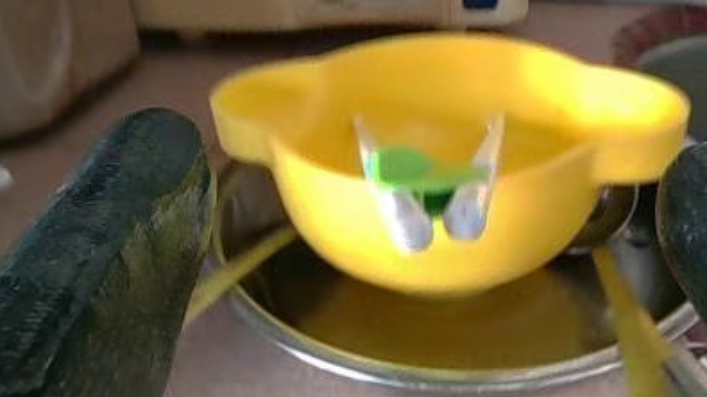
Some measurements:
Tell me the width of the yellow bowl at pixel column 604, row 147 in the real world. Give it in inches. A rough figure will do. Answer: 5 in
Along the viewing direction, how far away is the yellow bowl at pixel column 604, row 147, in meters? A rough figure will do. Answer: 0.20 m
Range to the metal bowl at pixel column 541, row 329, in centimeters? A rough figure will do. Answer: 21 cm
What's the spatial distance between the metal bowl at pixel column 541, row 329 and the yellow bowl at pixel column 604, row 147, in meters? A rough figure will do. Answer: 0.06 m
